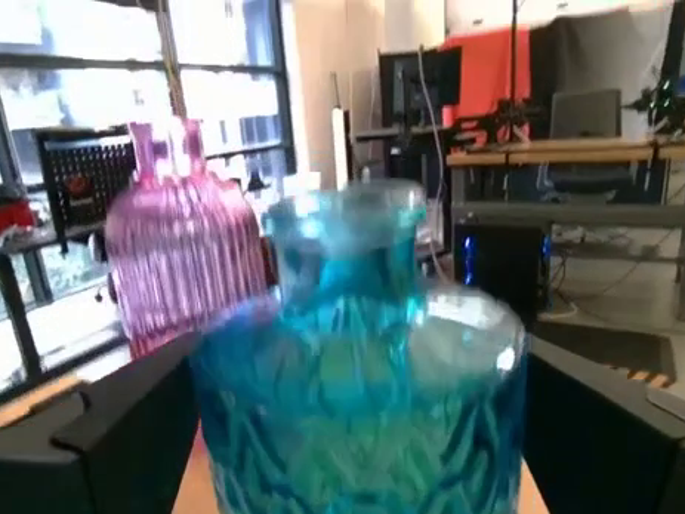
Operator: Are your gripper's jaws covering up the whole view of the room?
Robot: No
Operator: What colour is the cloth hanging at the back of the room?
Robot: Red
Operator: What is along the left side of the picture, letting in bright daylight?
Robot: A large window
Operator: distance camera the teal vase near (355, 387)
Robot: 69 mm
